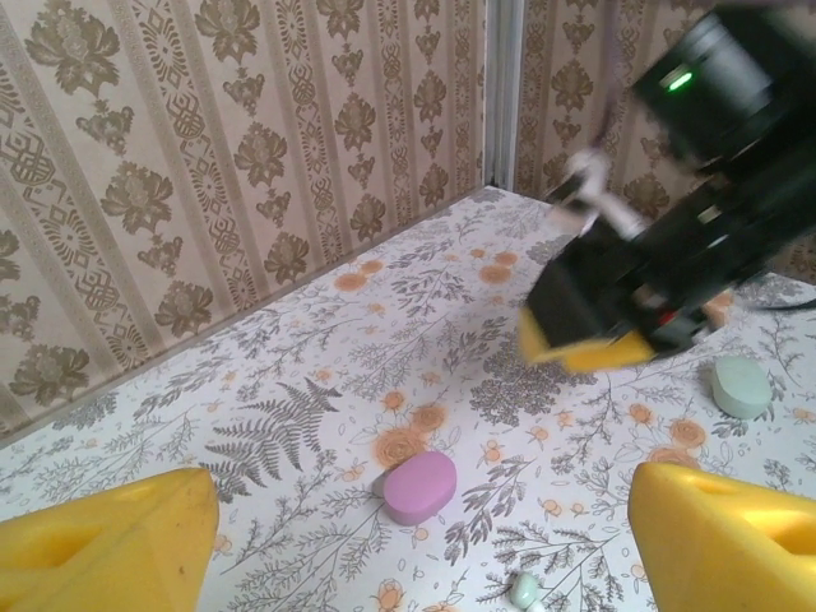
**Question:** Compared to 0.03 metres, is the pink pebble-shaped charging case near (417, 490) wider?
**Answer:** yes

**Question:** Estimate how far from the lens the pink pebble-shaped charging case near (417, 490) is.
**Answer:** roughly 36.3 centimetres

